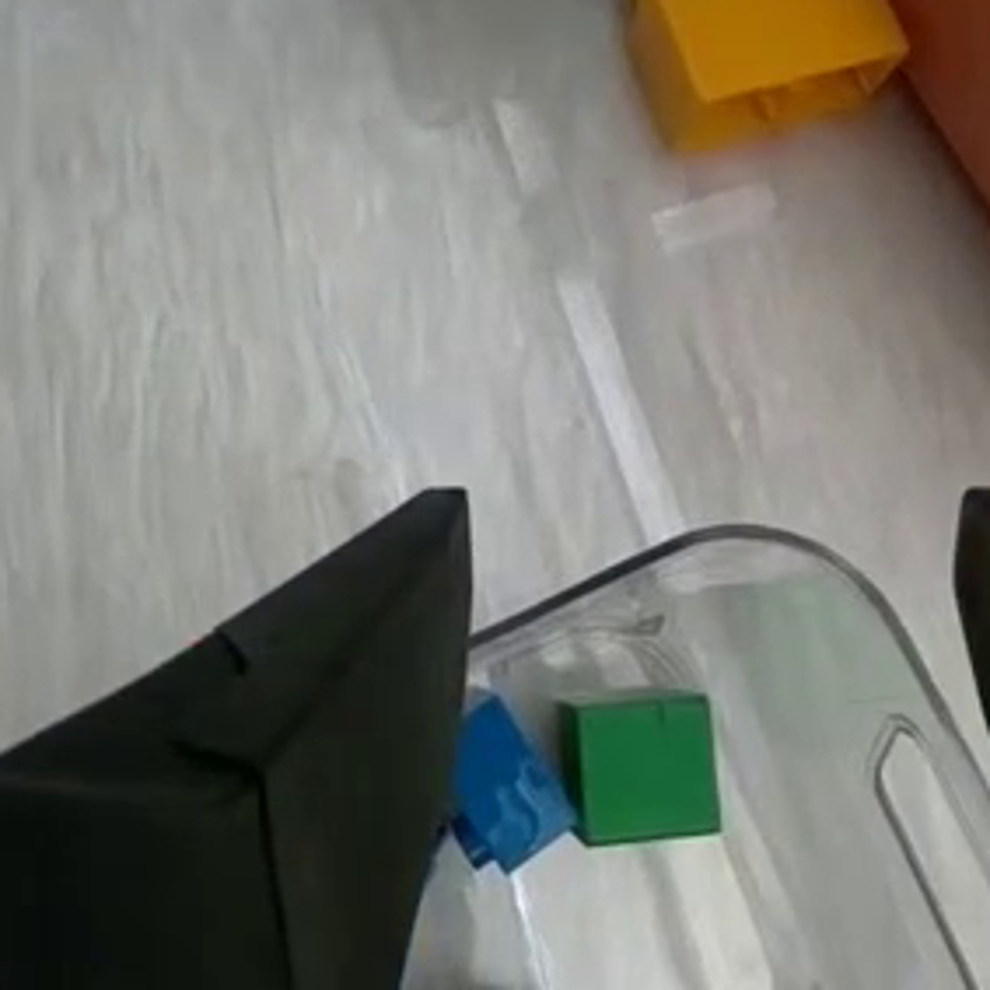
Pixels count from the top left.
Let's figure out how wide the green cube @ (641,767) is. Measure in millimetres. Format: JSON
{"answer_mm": 34}
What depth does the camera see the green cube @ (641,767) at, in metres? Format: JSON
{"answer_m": 0.254}
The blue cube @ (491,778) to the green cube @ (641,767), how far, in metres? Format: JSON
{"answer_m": 0.034}
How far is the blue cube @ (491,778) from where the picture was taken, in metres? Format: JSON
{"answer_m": 0.245}
